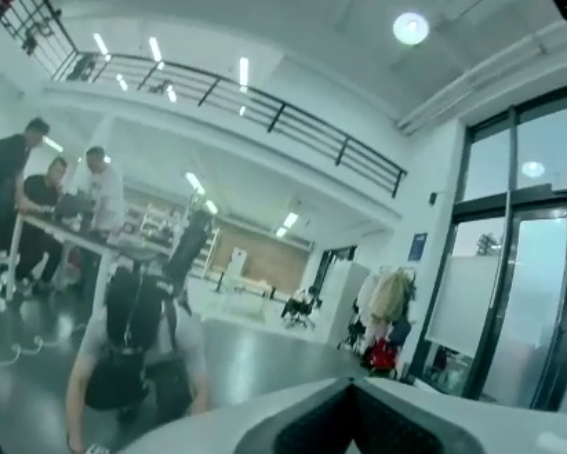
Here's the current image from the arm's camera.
The spot at x=414, y=243 — depth?
1. 5.4 meters
2. 2.6 meters
=> 2
What is the direct line distance between the spot at x=422, y=140 and the spot at x=331, y=370?
1. 8.5 meters
2. 4.3 meters
=> 2
How far apart are the spot at x=414, y=243 and the spot at x=482, y=260 in real space, point to point?
1. 1.0 meters
2. 0.5 meters
=> 1
Now find how far the spot at x=530, y=326 is from the spot at x=454, y=330.
1. 0.9 meters
2. 1.5 meters
=> 1
Compute the depth of the spot at x=482, y=260 in camera coordinates.
1. 1.7 meters
2. 2.6 meters
=> 1
What distance is the spot at x=221, y=340 from the camera at?
1. 1.4 meters
2. 0.5 meters
3. 2.2 meters
4. 0.9 meters
=> 3
